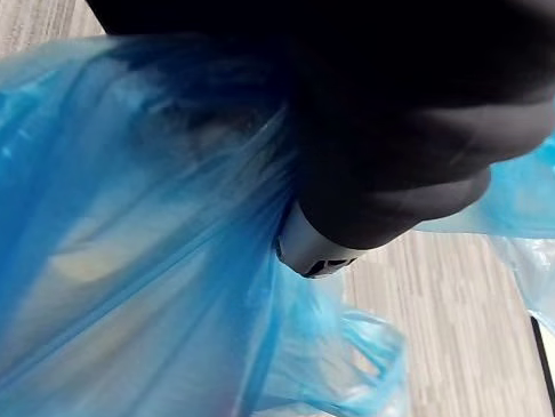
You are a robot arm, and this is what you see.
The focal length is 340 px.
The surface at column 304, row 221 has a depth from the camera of 87 mm.
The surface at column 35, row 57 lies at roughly 96 mm from the camera.
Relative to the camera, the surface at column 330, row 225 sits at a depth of 80 mm.
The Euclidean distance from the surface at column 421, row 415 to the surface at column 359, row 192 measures 1211 mm.
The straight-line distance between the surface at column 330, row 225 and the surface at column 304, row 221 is 9 mm.
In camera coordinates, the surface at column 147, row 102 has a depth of 99 mm.
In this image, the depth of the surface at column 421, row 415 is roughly 1006 mm.
